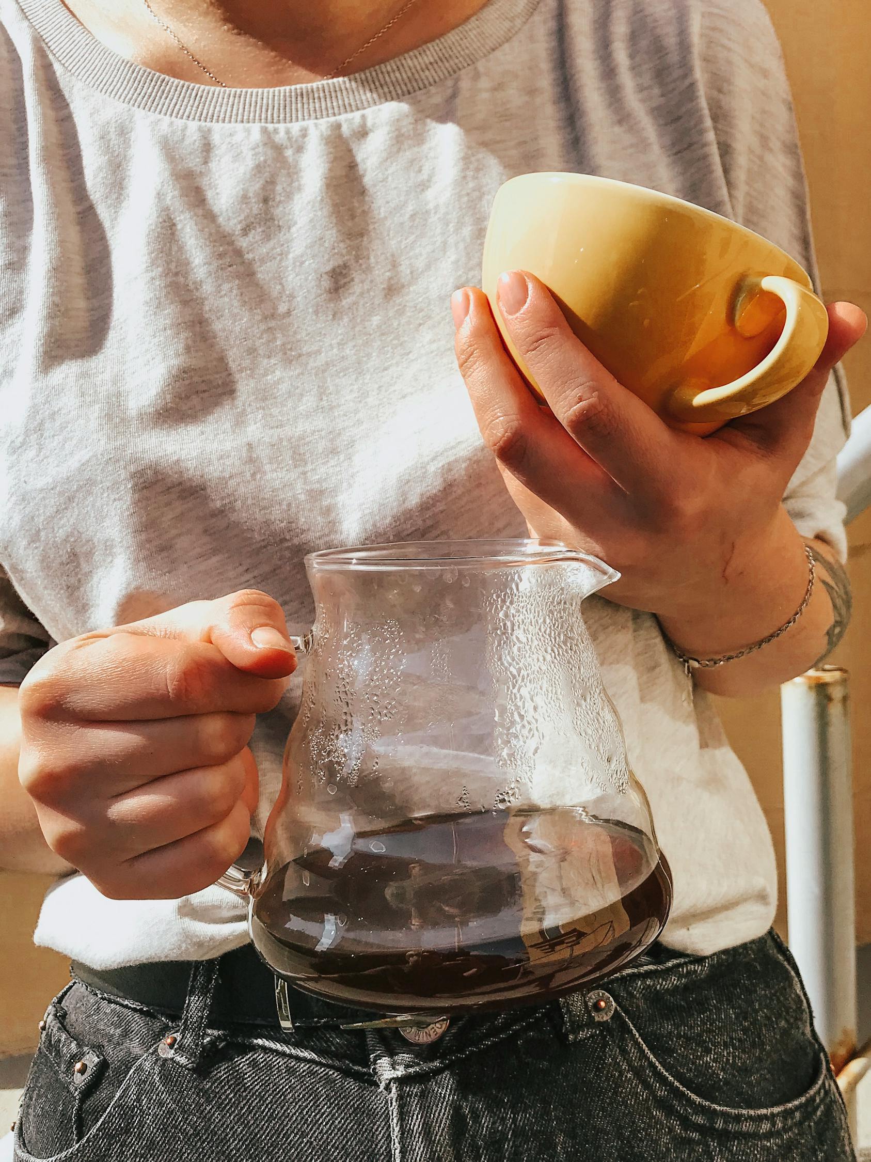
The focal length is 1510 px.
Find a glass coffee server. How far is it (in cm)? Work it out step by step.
Location: (452, 791)
Opposite edges: (441, 1015), (469, 540)
Span in the image = √((469 - 441)² + (1015 - 540)²) = 476 px
Actual span ≈ 11.7 cm
Depth = focal length · actual span / span in the image = 1510 · 11.7 / 476 = 37.1 cm
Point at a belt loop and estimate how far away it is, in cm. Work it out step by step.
Location: (194, 1016)
Opposite edges: (179, 1063), (214, 958)
Span in the image = √((214 - 179)² + (1063 - 958)²) = 111 px
Actual span ≈ 3.6 cm
Depth = focal length · actual span / span in the image = 1510 · 3.6 / 111 = 49.0 cm
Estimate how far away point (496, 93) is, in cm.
51.7
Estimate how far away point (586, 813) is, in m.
0.38
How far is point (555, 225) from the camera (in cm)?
36.3
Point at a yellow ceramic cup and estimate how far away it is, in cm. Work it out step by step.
Location: (660, 294)
Opposite edges: (495, 203), (808, 371)
Span in the image = √((808 - 495)² + (371 - 203)²) = 355 px
Actual span ≈ 8.5 cm
Depth = focal length · actual span / span in the image = 1510 · 8.5 / 355 = 36.2 cm
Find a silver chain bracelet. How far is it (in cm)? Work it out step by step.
Location: (758, 644)
Opposite edges: (687, 676), (816, 579)
Span in the image = √((816 - 687)² + (676 - 579)²) = 161 px
Actual span ≈ 5.4 cm
Depth = focal length · actual span / span in the image = 1510 · 5.4 / 161 = 50.6 cm
